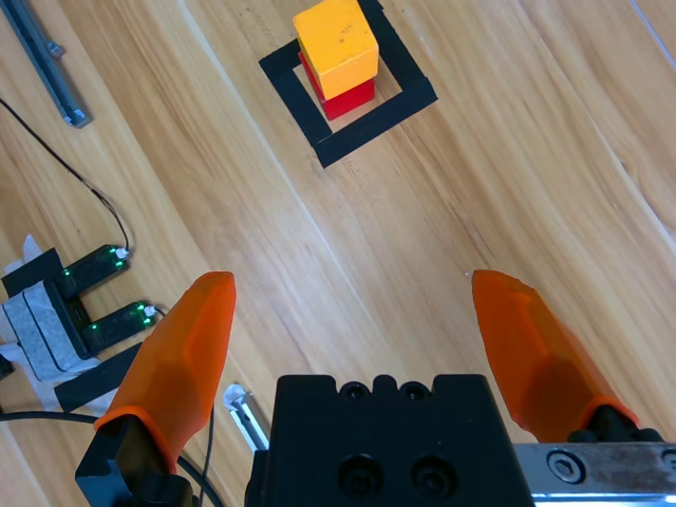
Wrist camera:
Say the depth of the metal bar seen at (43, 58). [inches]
13.0 in
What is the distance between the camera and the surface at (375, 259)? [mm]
322 mm
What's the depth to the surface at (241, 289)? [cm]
33.2 cm
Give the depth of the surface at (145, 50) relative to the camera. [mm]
338 mm
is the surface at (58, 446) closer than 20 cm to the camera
no
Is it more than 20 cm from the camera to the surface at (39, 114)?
yes
